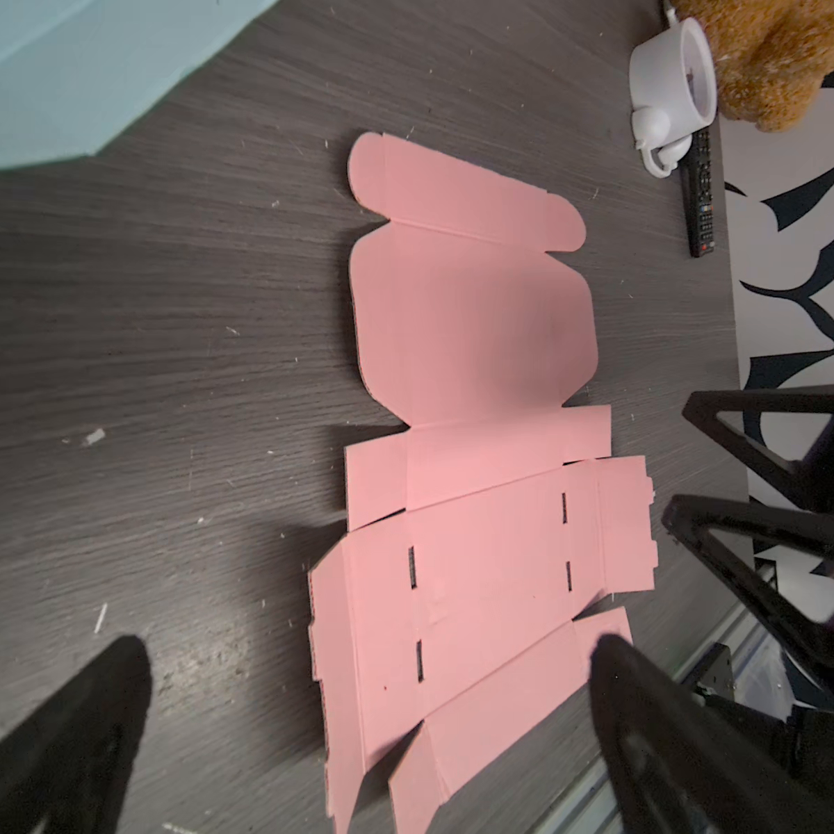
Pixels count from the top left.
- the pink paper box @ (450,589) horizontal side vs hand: right
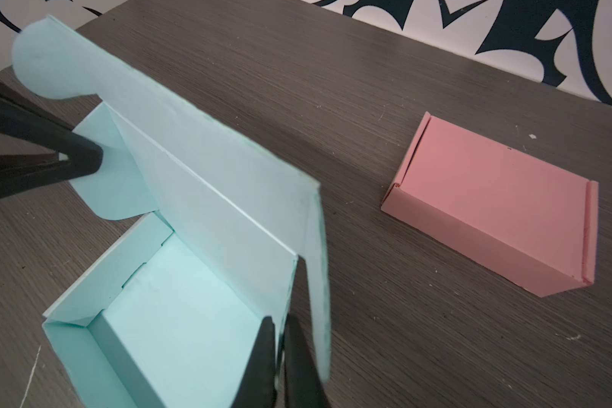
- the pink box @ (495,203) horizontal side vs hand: right
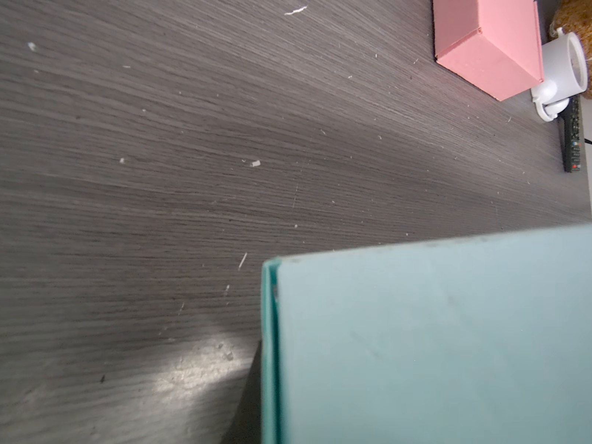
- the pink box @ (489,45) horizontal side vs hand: right
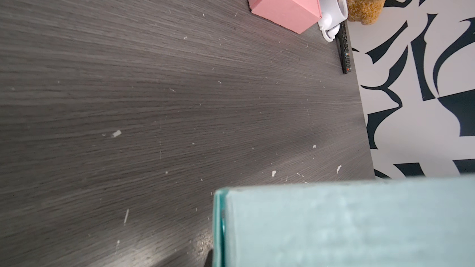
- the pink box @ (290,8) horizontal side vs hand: right
